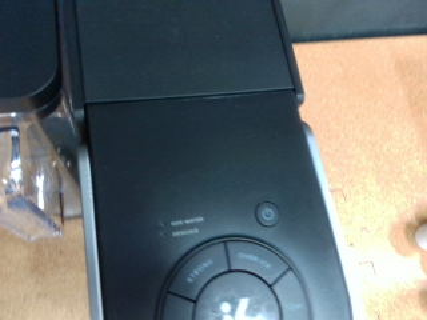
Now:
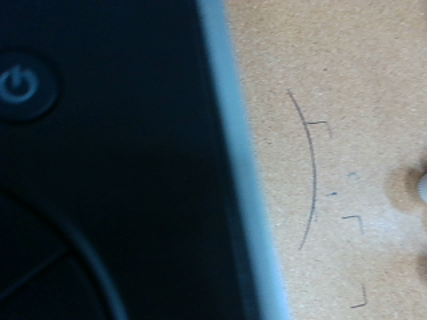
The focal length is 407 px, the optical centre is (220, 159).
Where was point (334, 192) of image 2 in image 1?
[351, 244]
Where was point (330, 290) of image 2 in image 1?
out of view
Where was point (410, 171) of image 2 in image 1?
[407, 224]
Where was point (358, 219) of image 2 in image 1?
[371, 263]
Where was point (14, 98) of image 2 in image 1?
[266, 218]
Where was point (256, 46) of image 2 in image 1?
hidden
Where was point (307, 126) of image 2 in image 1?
hidden
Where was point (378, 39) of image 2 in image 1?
[374, 125]
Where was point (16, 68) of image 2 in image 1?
[267, 208]
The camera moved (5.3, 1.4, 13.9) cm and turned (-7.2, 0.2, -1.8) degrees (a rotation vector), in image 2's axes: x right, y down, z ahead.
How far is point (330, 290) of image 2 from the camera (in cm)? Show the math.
Match in image 1: out of view, so can't triangulate
Depth ~ 38.7 cm
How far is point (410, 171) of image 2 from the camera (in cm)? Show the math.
Match in image 1: (407, 224)
Lens distortion: small
Without the rotation = (407, 224) rotated by (7.2, -0.2, 1.8) degrees = (402, 178)
Shift in x = 402 - 410 = -8 px, too small to triangulate
Depth ~ 43.1 cm
